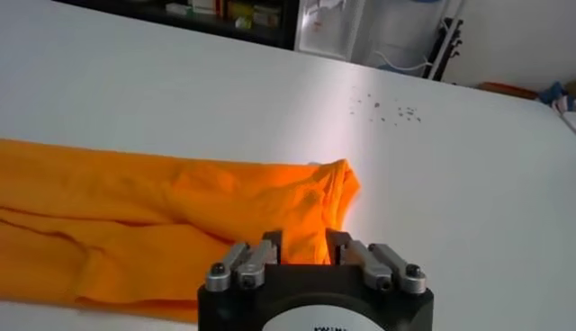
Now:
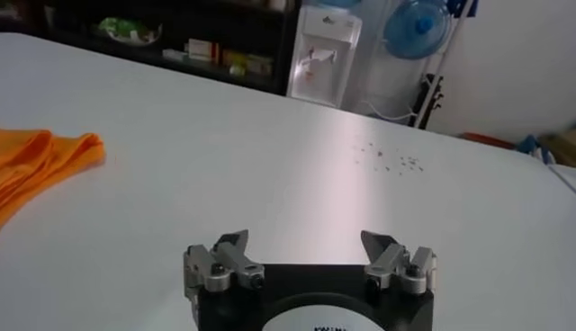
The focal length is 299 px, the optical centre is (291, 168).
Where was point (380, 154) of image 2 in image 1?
[377, 105]
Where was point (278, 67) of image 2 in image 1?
[285, 17]
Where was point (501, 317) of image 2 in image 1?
[477, 255]
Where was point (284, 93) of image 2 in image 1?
[292, 47]
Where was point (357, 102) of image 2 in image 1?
[369, 53]
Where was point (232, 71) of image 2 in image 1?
[238, 24]
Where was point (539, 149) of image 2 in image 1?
[565, 97]
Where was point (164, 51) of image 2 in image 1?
[167, 6]
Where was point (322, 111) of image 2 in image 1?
[324, 63]
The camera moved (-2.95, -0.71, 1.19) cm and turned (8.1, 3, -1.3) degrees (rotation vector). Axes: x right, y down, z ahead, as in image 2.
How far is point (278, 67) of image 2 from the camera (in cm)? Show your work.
Match in image 1: (285, 17)
Lens distortion: small
Corrected for the turn = (285, 17) rotated by (-8.1, -3, 1.3) degrees = (273, 66)
Disparity in x = 273 − 278 = -5 px, too small to triangulate
Depth by eye ≈ 160.3 cm
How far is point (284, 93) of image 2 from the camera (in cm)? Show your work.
Match in image 1: (292, 47)
Lens distortion: small
Corrected for the turn = (292, 47) rotated by (-8.1, -3, 1.3) degrees = (279, 94)
Disparity in x = 279 − 284 = -5 px, too small to triangulate
Depth by eye ≈ 162.6 cm
